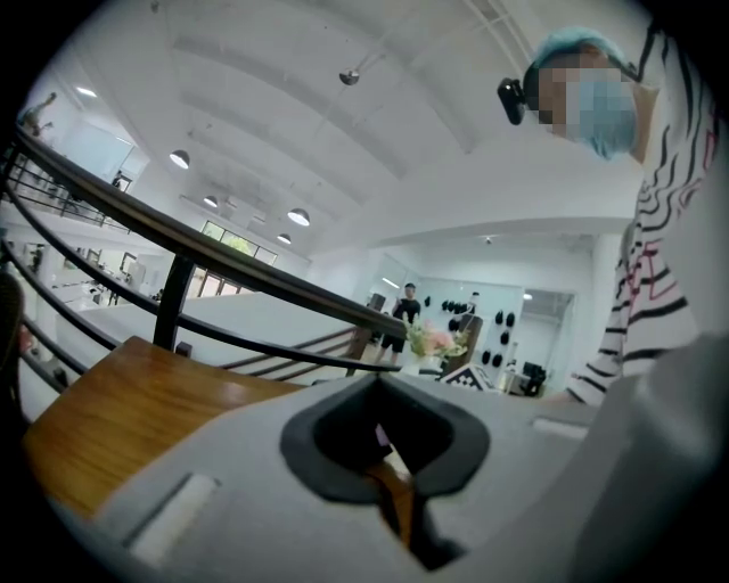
Quick one: depth of the point at (x=308, y=368) (cm)? Round it. Write numbers in words.
Answer:
two hundred three centimetres
Depth order question: does the point at (x=452, y=322) come after the point at (x=391, y=298) going away from the camera? (yes/no)
Answer:
no
How far is the point at (x=308, y=368) located from the point at (x=332, y=351) (cm)? Round it. Write numbers in words.
Answer:
thirty-nine centimetres
Order the point at (x=496, y=314) and the point at (x=346, y=226) by distance to the camera: which is closest?
Answer:
the point at (x=496, y=314)
